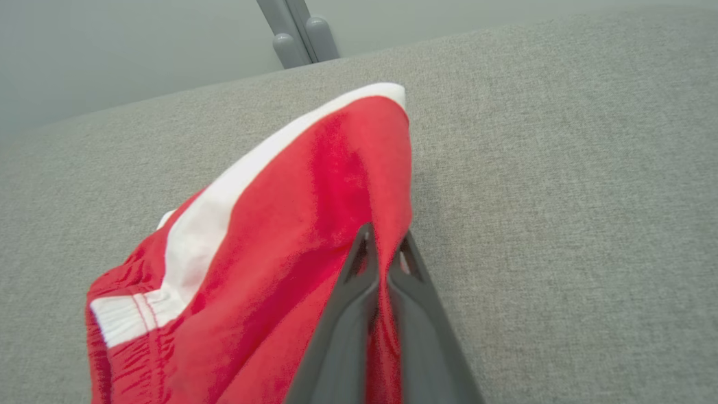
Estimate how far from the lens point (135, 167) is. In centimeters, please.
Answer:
Around 21.7cm.
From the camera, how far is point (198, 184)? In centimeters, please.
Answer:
Around 19.7cm.
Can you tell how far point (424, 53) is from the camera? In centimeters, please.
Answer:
Around 22.2cm.
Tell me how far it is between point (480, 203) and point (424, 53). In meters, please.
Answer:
Around 0.119m.
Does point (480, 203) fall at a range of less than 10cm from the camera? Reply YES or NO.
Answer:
NO.
